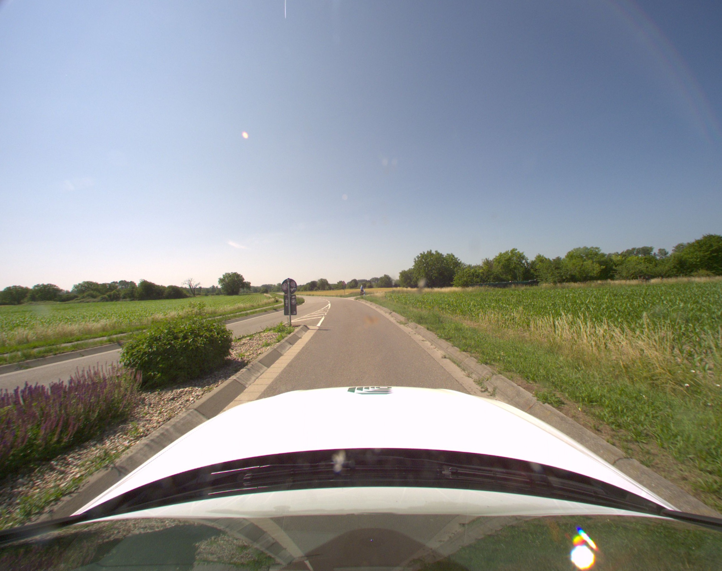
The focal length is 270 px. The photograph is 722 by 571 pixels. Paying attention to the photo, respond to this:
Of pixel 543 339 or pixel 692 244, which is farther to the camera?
pixel 692 244

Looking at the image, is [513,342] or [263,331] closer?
[513,342]

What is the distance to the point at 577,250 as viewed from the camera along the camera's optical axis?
63.0 metres

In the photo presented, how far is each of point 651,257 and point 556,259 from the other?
28.1 m

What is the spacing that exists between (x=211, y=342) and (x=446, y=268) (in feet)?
223

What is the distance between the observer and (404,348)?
653 centimetres

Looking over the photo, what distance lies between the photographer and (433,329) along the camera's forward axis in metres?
8.22

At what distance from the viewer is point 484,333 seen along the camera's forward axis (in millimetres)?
7507

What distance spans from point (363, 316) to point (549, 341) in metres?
8.92

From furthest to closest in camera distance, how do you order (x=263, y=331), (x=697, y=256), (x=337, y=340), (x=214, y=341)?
(x=697, y=256) > (x=263, y=331) > (x=337, y=340) > (x=214, y=341)

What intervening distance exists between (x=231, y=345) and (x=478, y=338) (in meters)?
5.69

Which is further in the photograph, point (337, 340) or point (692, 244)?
point (692, 244)

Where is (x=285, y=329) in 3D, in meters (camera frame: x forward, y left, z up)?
(8.73, 2.59, -1.46)

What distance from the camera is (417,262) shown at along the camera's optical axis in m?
73.0

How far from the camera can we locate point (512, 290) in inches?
1538

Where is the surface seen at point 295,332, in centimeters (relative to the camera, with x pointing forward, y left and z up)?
(835, 217, -149)

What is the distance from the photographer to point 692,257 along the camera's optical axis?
181 feet

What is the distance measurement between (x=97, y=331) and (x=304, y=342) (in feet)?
37.3

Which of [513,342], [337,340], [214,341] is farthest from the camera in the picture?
[337,340]

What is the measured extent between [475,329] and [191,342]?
23.6ft

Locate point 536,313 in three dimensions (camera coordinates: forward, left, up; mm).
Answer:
(12865, -8095, -1374)

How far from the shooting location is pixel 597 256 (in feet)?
195

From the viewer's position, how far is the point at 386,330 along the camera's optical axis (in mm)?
9267
